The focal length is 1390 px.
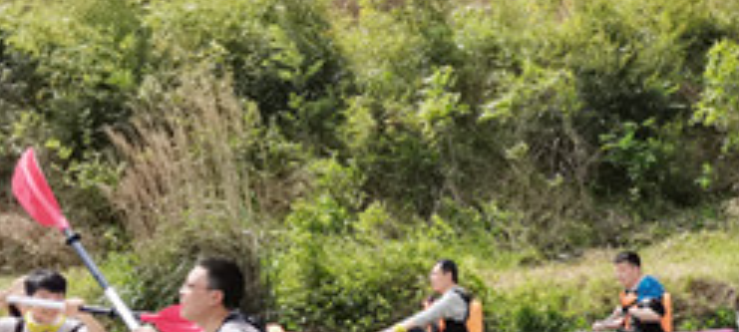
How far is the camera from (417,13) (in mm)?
16478

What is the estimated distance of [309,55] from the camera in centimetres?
1644

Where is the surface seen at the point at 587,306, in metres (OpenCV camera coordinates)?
(1.85, 1.19, 11.70)

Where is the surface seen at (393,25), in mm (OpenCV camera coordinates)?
(292, -1625, 16411)

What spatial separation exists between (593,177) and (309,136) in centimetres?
320

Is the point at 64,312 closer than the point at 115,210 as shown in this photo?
Yes

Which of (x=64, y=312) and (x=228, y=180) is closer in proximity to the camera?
(x=64, y=312)

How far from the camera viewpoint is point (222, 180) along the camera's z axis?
12924 millimetres

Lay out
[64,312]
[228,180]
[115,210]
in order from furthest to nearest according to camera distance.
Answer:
[115,210] > [228,180] > [64,312]

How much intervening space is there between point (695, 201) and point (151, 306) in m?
6.71

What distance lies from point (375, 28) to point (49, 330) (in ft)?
31.8

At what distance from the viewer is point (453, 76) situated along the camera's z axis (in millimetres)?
15877

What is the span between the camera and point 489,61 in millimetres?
16202

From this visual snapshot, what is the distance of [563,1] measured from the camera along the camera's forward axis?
16521mm

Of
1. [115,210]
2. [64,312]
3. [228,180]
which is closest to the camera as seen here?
[64,312]

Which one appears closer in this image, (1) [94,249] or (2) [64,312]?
(2) [64,312]

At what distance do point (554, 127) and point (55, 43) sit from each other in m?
5.73

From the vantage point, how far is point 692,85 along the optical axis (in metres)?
16.0

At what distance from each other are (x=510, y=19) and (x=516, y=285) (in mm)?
5044

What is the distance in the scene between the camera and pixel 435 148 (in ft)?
50.9

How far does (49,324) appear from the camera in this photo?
23.1 ft

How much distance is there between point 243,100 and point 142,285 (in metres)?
4.10

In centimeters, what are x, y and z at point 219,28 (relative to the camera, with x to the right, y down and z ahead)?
(-165, -153, 1615)
